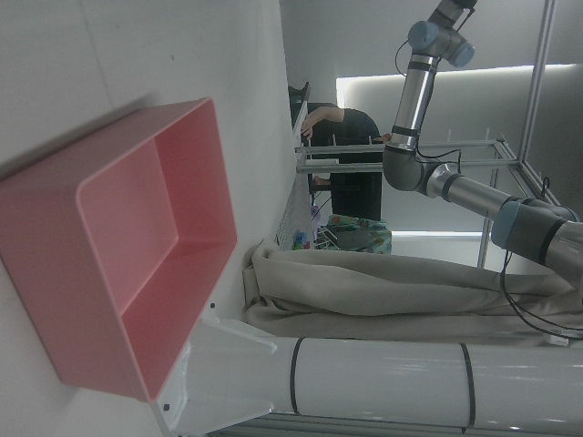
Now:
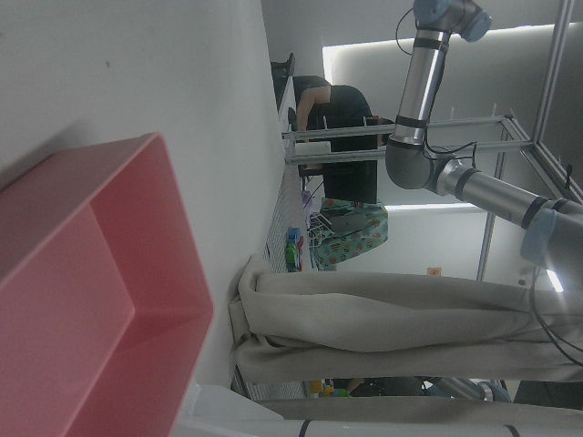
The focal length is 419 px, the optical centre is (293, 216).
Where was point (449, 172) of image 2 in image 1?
[437, 176]
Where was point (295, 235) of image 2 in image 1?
[302, 237]
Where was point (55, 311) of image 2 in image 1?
[133, 214]
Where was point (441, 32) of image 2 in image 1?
[431, 57]
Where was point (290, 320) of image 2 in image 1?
[294, 283]
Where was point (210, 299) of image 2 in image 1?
[235, 231]
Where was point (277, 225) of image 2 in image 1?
[286, 223]
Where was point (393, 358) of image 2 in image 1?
[380, 322]
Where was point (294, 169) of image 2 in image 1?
[304, 179]
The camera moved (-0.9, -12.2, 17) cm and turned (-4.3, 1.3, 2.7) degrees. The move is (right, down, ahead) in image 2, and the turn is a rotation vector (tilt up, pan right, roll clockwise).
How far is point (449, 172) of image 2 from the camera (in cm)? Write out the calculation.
In image 1: (437, 176)
Lens distortion: small
Without the rotation = (437, 176) rotated by (4.3, -1.3, -2.7) degrees = (425, 138)
Shift in y = 138 - 172 = -34 px
Pixels from centre = 138 - 216 = -78 px
Depth = (focal length * move down - pixels from centre * move ahead) / shift = (419 * (-12.2) - (-78) * 17) / (-34) = (-5111.8 - (-1326)) / (-34) = -3785.8 / (-34) = 111.3 cm
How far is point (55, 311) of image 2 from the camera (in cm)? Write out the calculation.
In image 1: (133, 214)
Lens distortion: small
Without the rotation = (133, 214) rotated by (4.3, -1.3, -2.7) degrees = (121, 190)
Shift in y = 190 - 311 = -121 px
Pixels from centre = 190 - 216 = -26 px
Depth = (focal length * move down - pixels from centre * move ahead) / shift = (419 * (-12.2) - (-26) * 17) / (-121) = (-5111.8 - (-442)) / (-121) = -4669.8 / (-121) = 38.6 cm
